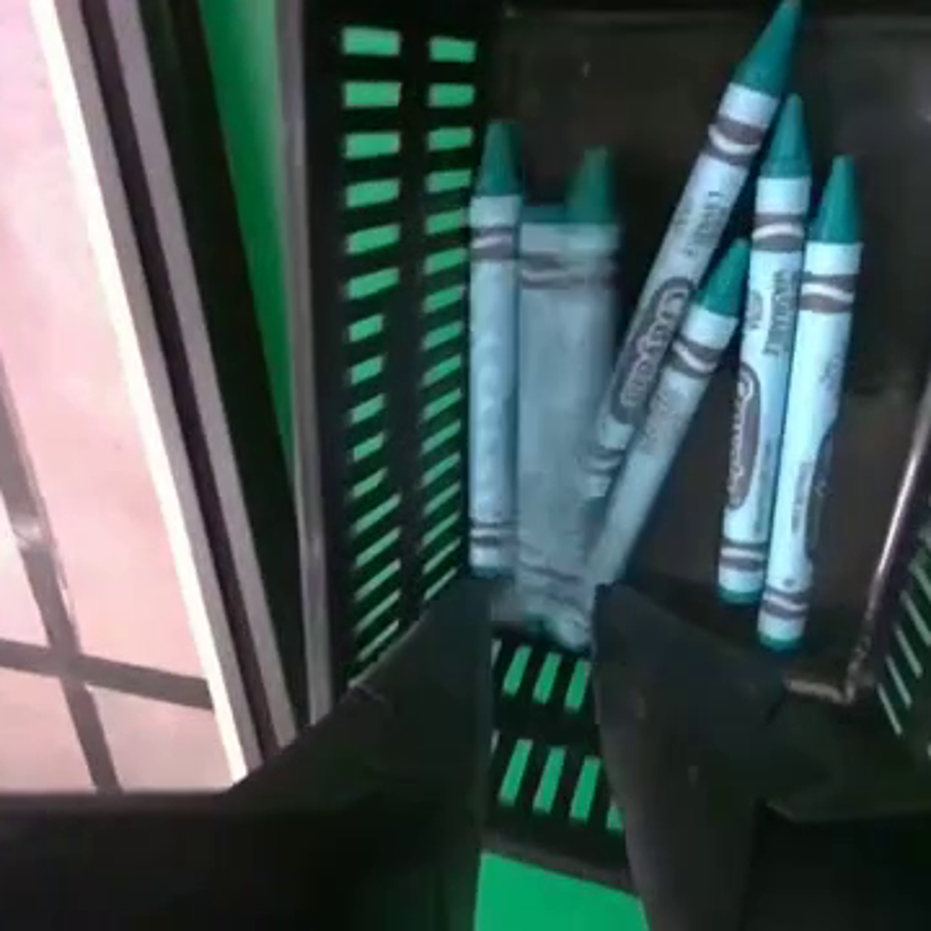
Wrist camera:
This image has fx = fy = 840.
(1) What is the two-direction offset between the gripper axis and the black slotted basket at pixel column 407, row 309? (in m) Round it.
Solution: left by 0.02 m, up by 0.03 m
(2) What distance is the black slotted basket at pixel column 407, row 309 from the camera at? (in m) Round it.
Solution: 0.14 m
